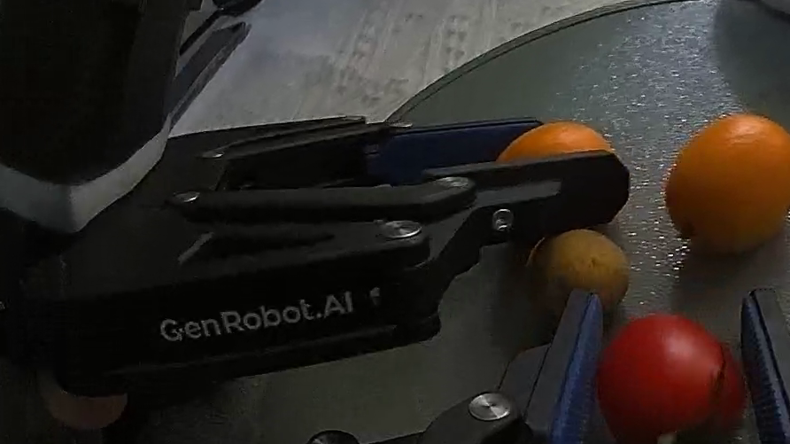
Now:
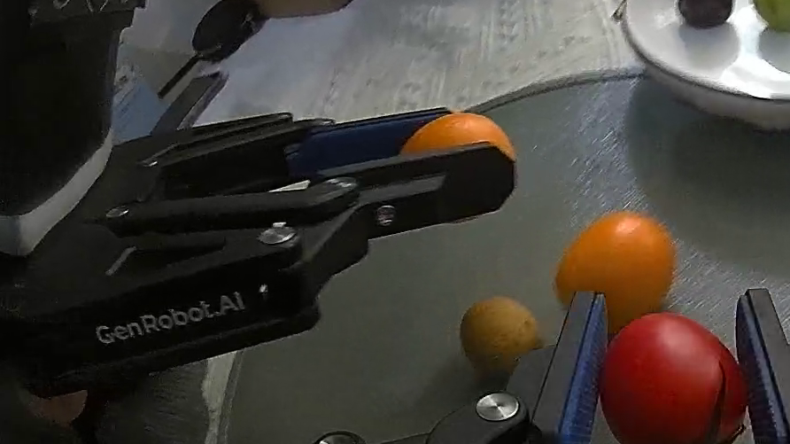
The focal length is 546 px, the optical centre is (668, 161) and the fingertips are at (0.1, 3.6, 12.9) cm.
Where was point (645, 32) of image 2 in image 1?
out of view
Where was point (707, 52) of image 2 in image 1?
out of view
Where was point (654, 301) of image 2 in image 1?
[781, 208]
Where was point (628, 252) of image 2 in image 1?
[749, 155]
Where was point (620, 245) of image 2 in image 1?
[738, 150]
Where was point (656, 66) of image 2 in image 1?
out of view
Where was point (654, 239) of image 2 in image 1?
[780, 139]
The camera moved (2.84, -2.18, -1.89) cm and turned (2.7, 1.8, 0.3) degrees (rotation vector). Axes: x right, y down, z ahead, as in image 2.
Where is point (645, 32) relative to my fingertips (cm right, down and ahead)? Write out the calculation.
In image 1: out of view, so can't triangulate
Depth ~ 23.7 cm
Right of the camera = (x - centre x) * depth / focal length = (645 - 668) * 23.7 / 546 = -1.0 cm
Down from the camera = (y - centre y) * depth / focal length = (32 - 161) * 23.7 / 546 = -5.6 cm
Offset = (right, down, depth) - fingertips = (-1.0, -5.6, 23.7) - (0.1, 3.6, 12.9) = (-1.1, -9.2, 10.8) cm
Between the fingers? no
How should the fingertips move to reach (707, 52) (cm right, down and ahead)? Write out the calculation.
In image 1: out of view, so can't triangulate
Depth ~ 24.9 cm
Right of the camera = (x - centre x) * depth / focal length = (707 - 668) * 24.9 / 546 = 1.8 cm
Down from the camera = (y - centre y) * depth / focal length = (52 - 161) * 24.9 / 546 = -5.0 cm
Offset = (right, down, depth) - fingertips = (1.8, -5.0, 24.9) - (0.1, 3.6, 12.9) = (1.7, -8.6, 12.0) cm
Between the fingers? no
